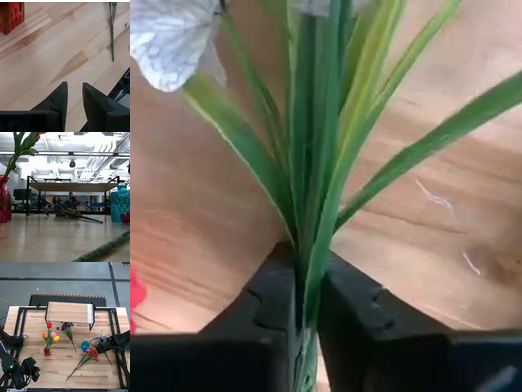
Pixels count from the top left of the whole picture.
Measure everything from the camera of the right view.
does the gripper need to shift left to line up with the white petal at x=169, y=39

Yes

